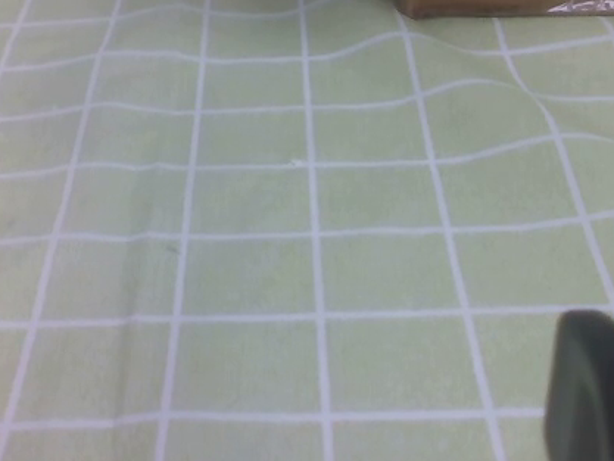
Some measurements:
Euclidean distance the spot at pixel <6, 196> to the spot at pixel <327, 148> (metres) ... 0.13
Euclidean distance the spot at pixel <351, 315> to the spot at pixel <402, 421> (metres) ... 0.04
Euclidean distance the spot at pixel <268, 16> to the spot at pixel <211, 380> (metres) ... 0.22
